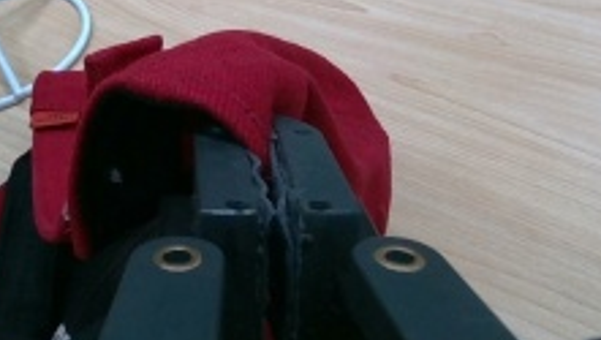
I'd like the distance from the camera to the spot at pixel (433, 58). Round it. around 35 centimeters
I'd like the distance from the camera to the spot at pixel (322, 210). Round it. around 8 centimeters
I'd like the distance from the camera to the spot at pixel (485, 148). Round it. around 31 centimeters
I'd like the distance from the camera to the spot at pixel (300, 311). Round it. around 8 centimeters
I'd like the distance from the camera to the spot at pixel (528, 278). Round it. around 26 centimeters
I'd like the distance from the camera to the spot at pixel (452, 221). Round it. around 28 centimeters
